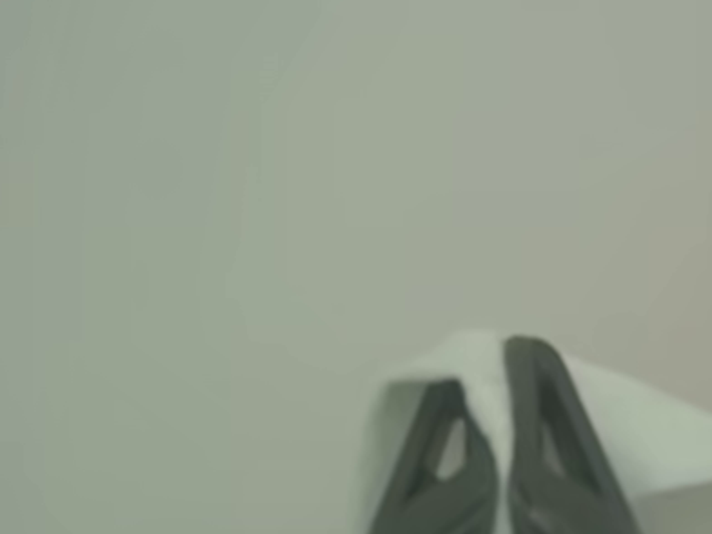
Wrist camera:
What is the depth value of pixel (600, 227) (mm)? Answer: It's 326 millimeters away.
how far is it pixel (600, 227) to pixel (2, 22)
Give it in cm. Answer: The distance is about 21.4 centimeters.
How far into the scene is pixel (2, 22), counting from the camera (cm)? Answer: It's roughly 30.1 centimeters from the lens.
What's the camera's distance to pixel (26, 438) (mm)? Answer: The depth is 270 millimeters.
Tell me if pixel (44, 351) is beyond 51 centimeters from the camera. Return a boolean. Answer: False
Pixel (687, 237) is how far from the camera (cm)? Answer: About 33.0 centimeters.
